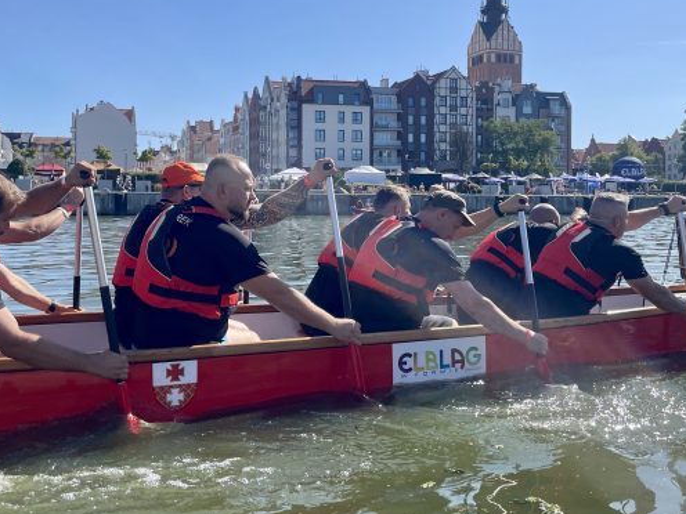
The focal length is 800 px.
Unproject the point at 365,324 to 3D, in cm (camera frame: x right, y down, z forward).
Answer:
(19, 55, 666)

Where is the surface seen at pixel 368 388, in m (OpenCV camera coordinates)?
(0.20, 1.01, 6.26)

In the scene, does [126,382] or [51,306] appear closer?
[126,382]

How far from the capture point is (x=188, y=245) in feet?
17.2

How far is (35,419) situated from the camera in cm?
526

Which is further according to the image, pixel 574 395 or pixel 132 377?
pixel 574 395

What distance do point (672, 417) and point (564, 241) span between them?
186cm

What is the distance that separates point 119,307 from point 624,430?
3774mm

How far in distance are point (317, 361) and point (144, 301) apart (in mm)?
1352

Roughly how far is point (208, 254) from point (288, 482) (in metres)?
1.52

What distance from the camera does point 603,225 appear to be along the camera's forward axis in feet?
22.8

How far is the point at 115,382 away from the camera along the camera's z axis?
534cm

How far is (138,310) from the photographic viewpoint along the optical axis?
5.68 metres

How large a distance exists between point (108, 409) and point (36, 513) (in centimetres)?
116

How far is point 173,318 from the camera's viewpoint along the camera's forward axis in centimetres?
553

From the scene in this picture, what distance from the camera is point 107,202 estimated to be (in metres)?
44.9

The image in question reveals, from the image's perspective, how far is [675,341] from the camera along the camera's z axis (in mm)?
7847

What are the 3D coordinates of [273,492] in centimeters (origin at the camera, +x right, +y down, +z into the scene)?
(-39, 132, 462)

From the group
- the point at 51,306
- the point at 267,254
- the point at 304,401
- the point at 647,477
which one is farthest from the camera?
the point at 267,254

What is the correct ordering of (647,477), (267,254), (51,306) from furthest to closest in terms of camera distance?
(267,254)
(51,306)
(647,477)

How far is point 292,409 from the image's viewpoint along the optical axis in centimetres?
595

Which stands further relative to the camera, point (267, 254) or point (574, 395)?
point (267, 254)

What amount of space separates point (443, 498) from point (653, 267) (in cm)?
1493
